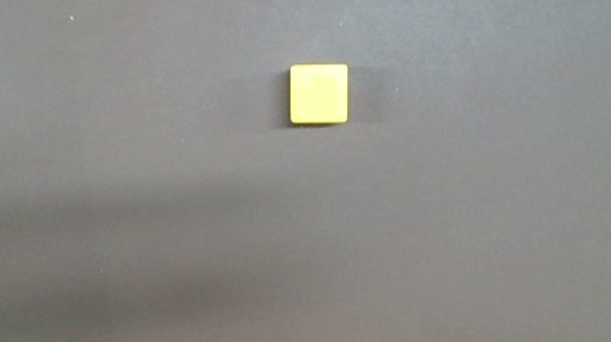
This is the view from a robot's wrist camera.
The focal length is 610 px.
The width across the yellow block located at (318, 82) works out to 5.2 cm.
